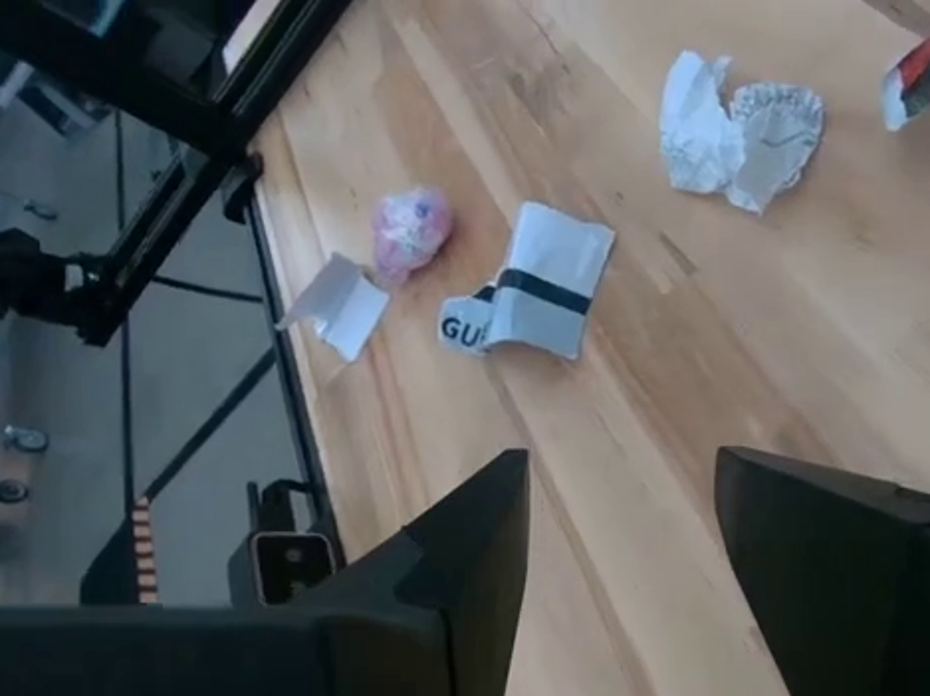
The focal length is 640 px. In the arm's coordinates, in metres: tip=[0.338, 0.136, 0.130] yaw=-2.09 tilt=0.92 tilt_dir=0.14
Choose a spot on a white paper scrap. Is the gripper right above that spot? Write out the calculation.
White paper scrap: at (342, 304)
Going straight down, the gripper lands at: (854, 523)
Error right in the picture ≈ -0.284 m
Error up in the picture ≈ 0.149 m
Picture right, in the arm's axes = (cos(yaw), sin(yaw)) = (cos(-2.09), sin(-2.09)) = (-0.496, -0.868)
Picture up, in the arm's axes = (-sin(yaw), cos(yaw)) = (0.868, -0.496)
Move = error right × picture right + error up × picture up = -0.284 × (-0.496, -0.868) + 0.149 × (0.868, -0.496) = (0.270, 0.173) m
Target = tip + move = (0.338, 0.136) + (0.270, 0.173) = (0.608, 0.309) m
Distance to move = √(0.270² + 0.173²) = 0.321 m
Lined up (within 0.02 m)? 0.321 ≥ 0.02, so no
